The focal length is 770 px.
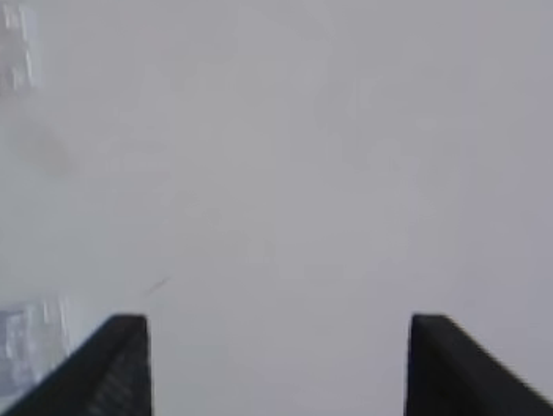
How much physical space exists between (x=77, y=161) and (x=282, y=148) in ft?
0.291

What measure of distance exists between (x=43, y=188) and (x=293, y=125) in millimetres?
111

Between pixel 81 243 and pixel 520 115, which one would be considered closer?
pixel 81 243

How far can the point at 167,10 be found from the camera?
338 millimetres

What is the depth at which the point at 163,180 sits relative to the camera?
333 mm

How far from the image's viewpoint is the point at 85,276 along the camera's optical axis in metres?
0.325

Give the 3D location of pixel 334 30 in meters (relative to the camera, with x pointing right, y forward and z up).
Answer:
(0.026, 0.349, 0.081)

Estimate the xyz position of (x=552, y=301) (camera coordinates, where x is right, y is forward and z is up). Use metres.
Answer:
(0.127, 0.355, -0.043)

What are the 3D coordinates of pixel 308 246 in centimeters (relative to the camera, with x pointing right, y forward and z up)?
(1.4, 34.1, -1.7)

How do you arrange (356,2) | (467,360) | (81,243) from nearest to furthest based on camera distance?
(467,360) → (81,243) → (356,2)

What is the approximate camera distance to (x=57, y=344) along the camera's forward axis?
0.321 m

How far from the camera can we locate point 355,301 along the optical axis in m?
0.342

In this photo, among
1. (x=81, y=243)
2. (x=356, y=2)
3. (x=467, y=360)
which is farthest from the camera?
(x=356, y=2)

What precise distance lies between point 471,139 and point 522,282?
7.0 centimetres

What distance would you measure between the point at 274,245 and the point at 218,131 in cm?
5.6

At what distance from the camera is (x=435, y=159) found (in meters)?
0.352

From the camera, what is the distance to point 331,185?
1.129 ft

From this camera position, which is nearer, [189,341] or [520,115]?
[189,341]

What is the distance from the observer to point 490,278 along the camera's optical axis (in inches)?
13.85

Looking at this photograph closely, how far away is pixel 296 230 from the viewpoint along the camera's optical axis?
1.117 feet

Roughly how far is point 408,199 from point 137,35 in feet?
0.462

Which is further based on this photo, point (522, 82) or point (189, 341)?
point (522, 82)

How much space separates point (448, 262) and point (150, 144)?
0.144 meters
